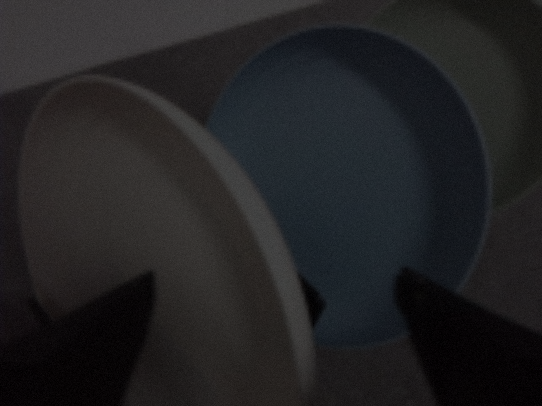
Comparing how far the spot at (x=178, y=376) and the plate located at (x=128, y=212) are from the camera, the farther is the plate located at (x=128, y=212).
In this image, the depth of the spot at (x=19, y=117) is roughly 411 millimeters.
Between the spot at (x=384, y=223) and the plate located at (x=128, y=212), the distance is 151 millimeters.
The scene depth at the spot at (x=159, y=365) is 91 millimeters.
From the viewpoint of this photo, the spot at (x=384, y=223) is 243 millimeters away.
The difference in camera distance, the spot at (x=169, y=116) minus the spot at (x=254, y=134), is -164 millimeters.
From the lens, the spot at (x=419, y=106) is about 217 millimeters away.
